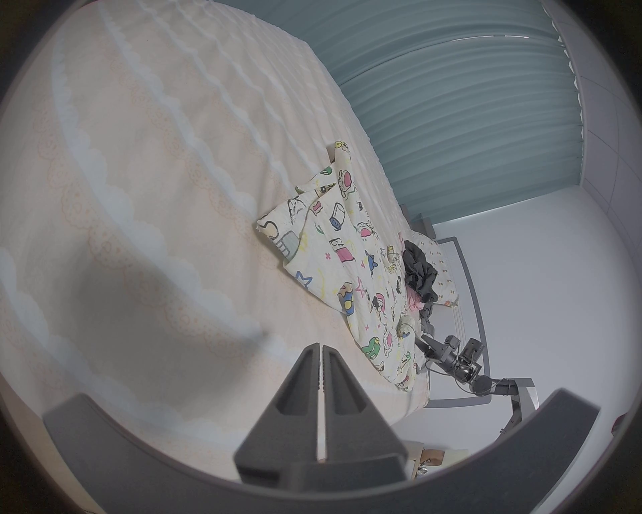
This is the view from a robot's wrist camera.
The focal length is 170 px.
> What is the distance between the camera and the spot at pixel (x=446, y=231)?
Options: 168.1 centimeters | 315.0 centimeters
168.1 centimeters
> Which is closer to the camera if you compare the spot at pixel (x=459, y=154) and the spot at pixel (x=393, y=224)?
Options: the spot at pixel (x=459, y=154) | the spot at pixel (x=393, y=224)
the spot at pixel (x=393, y=224)
> Looking at this photo, is the spot at pixel (x=269, y=226) or the spot at pixel (x=211, y=365) farther from where the picture was taken?
Options: the spot at pixel (x=211, y=365) | the spot at pixel (x=269, y=226)
the spot at pixel (x=269, y=226)
> In this picture, how far from the camera is the spot at pixel (x=312, y=320)?
Options: 30.6 centimeters | 17.5 centimeters
17.5 centimeters
> Range to the spot at pixel (x=222, y=199)?
Options: 5.5 centimeters | 12.0 centimeters | 8.1 centimeters
12.0 centimeters
> Based on this photo, what's the distance between the spot at pixel (x=222, y=199) and the spot at pixel (x=269, y=226)?
Options: 2.6 centimeters | 4.3 centimeters
4.3 centimeters
